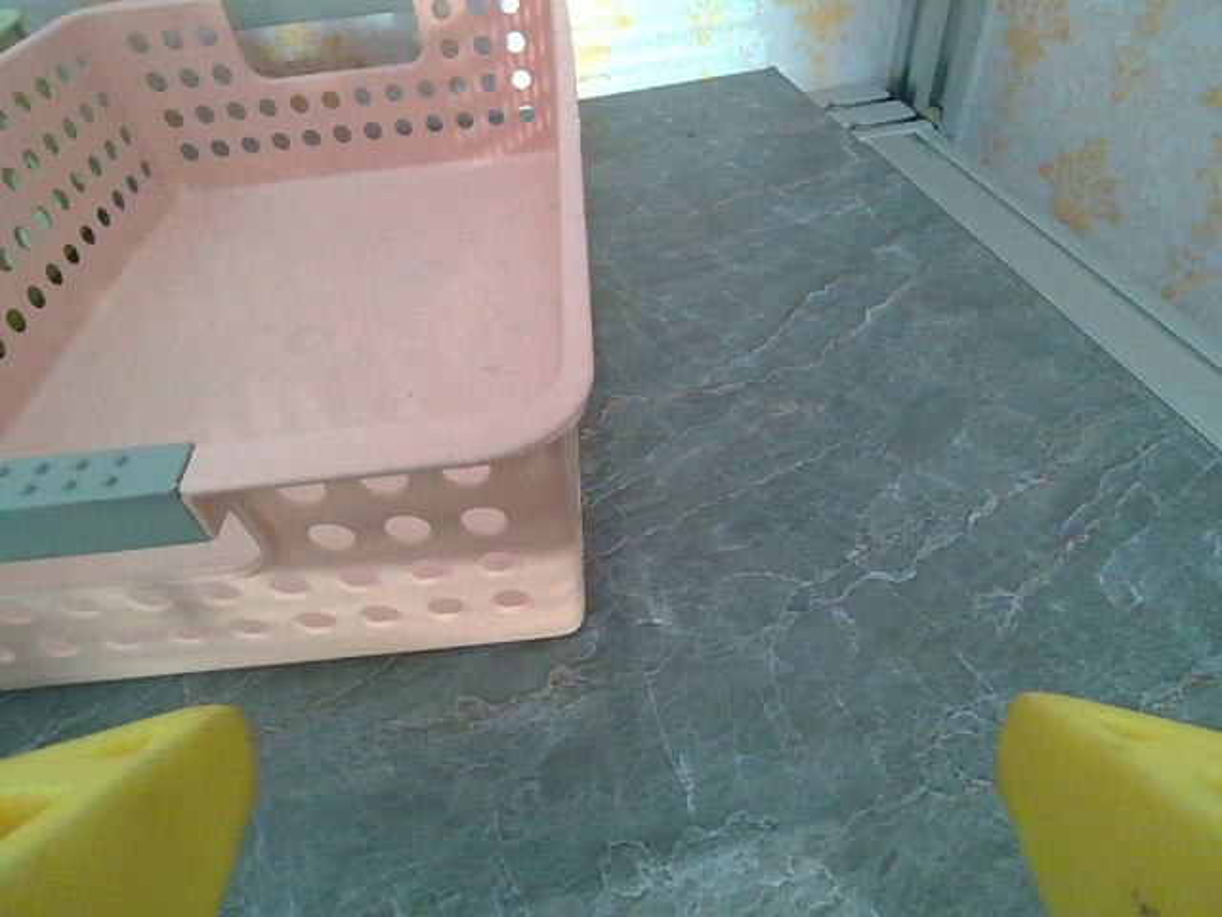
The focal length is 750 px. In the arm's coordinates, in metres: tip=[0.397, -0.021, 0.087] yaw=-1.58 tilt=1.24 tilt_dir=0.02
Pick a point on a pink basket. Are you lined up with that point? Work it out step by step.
Pink basket: pixel (312, 277)
Going straight down, the gripper lands at: (651, 895)
Error right in the image ≈ -0.130 m
Error up in the image ≈ 0.221 m
Image right, in the arm's axes = (cos(yaw), sin(yaw)) = (cos(-1.58), sin(-1.58)) = (-0.009, -1.000)
Image up, in the arm's axes = (-sin(yaw), cos(yaw)) = (1.000, -0.009)
Move = error right × image right + error up × image up = -0.130 × (-0.009, -1.000) + 0.221 × (1.000, -0.009) = (0.222, 0.128) m
Target = tip + move = (0.397, -0.021) + (0.222, 0.128) = (0.619, 0.107) m
Length of the move = √(0.222² + 0.128²) = 0.256 m
Lined up (within 0.02 m)? 0.256 ≥ 0.02, so no
